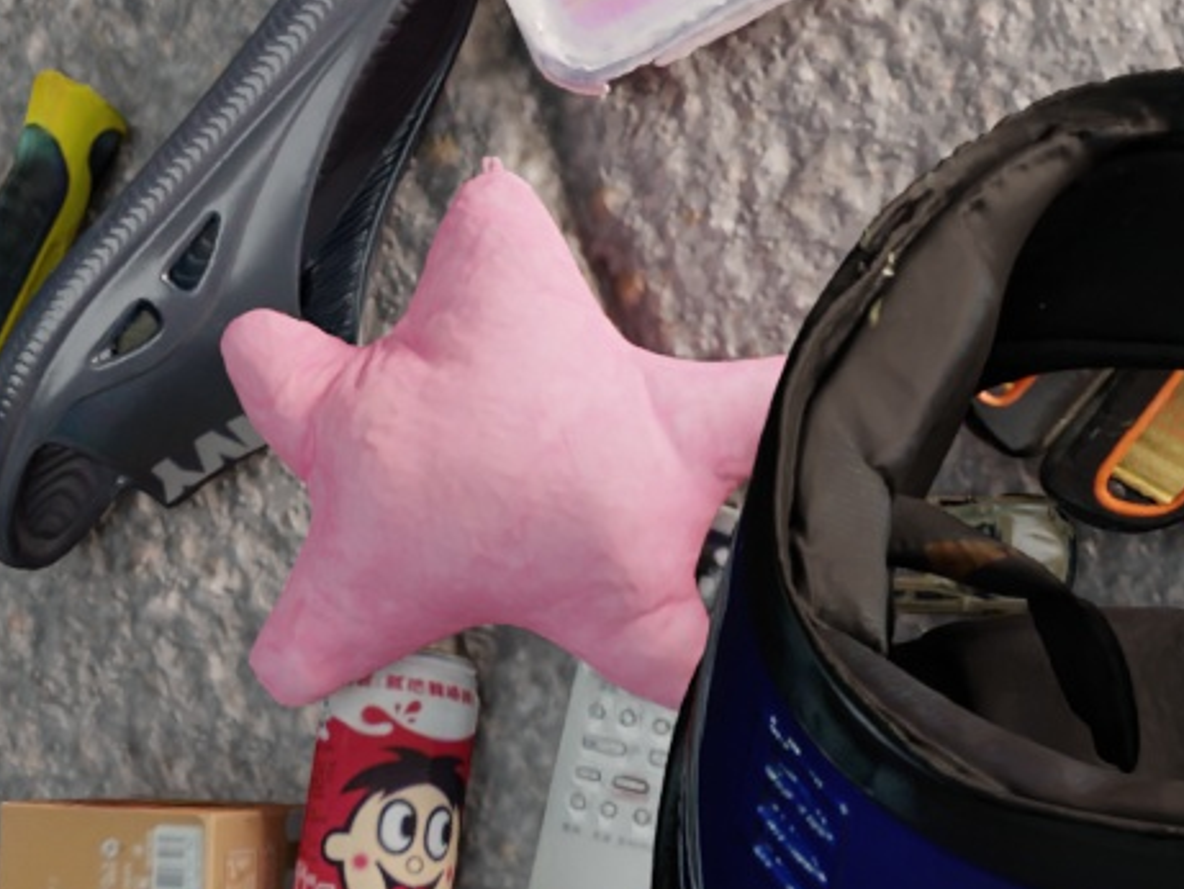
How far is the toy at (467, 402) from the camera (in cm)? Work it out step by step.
Endpoints: (224, 363), (781, 363)
Actual size ≈ 17.8 cm
Size in the image = 781 − 224 = 557 px
Focal length ≈ 2360 px
Distance from the camera = focal length × actual size / size in the image = 2360 × 17.8 / 557 = 75.4 cm
